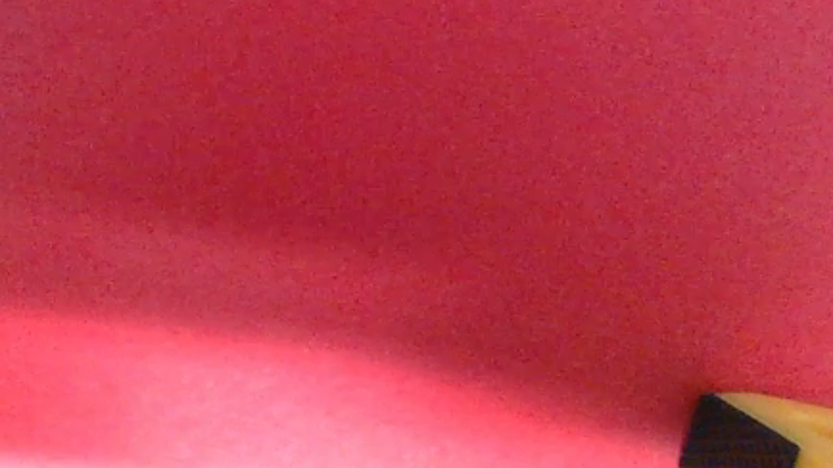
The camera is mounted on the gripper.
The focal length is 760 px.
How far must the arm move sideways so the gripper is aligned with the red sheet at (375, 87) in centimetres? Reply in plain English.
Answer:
0.4 centimeters right or so.
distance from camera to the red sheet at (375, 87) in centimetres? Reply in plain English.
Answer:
It's roughly 8.1 centimeters from the lens.
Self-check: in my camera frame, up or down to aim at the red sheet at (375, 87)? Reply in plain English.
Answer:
Up, toward the red sheet at (375, 87).
